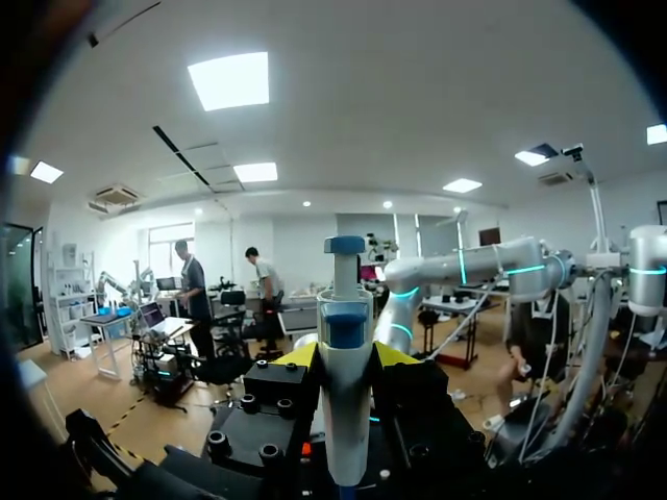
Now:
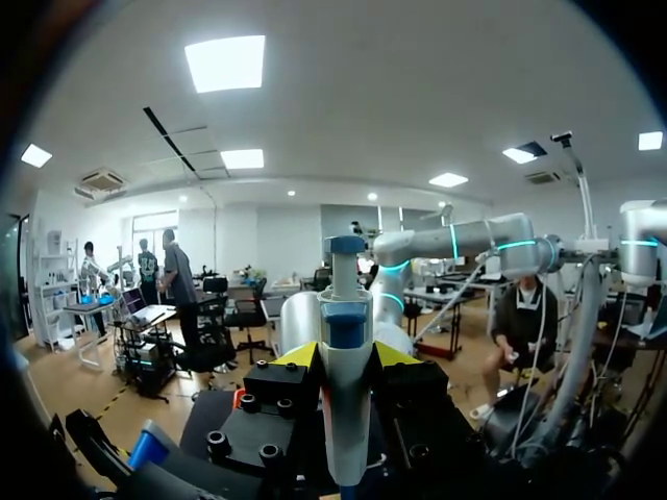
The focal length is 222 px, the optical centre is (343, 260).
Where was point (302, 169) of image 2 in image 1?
[316, 180]
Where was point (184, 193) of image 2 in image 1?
[200, 206]
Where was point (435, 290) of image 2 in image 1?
[451, 299]
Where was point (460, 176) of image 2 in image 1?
[473, 181]
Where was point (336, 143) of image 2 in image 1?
[348, 154]
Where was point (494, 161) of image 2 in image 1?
[506, 166]
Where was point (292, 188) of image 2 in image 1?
[307, 198]
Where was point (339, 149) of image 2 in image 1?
[351, 160]
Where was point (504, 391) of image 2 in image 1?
[517, 400]
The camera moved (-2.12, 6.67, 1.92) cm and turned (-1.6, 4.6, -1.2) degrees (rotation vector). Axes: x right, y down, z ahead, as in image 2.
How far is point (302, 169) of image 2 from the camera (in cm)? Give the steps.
In image 1: (316, 180)
Lens distortion: too large to triangulate
Depth by eye ≈ 342.0 cm
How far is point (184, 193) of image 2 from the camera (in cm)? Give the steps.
In image 1: (200, 206)
Lens distortion: too large to triangulate
Depth by eye ≈ 322.3 cm
